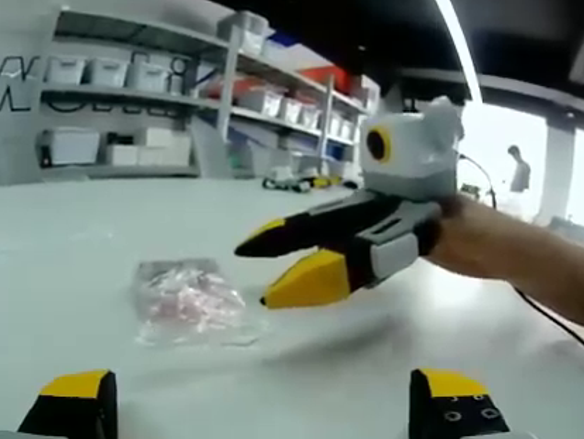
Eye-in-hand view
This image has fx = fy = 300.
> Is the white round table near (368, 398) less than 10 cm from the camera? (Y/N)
N.
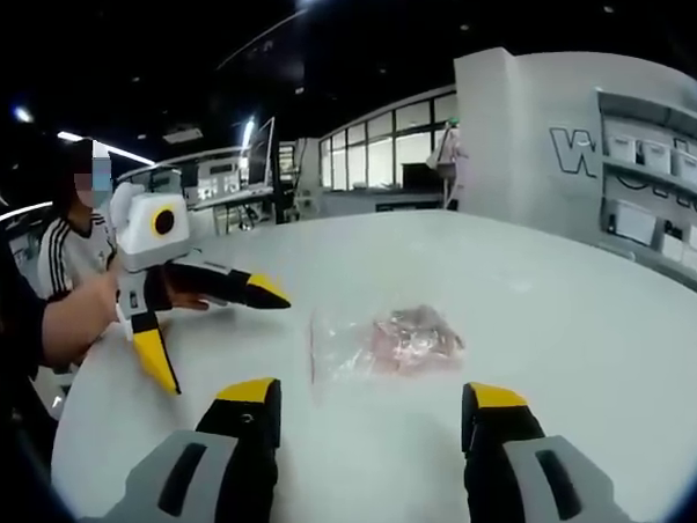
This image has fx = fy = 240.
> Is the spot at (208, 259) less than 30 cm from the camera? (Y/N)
N.
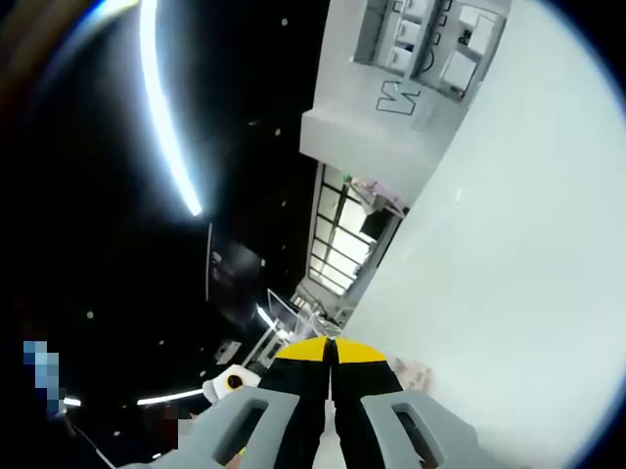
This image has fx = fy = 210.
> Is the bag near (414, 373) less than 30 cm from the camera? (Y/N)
Y.
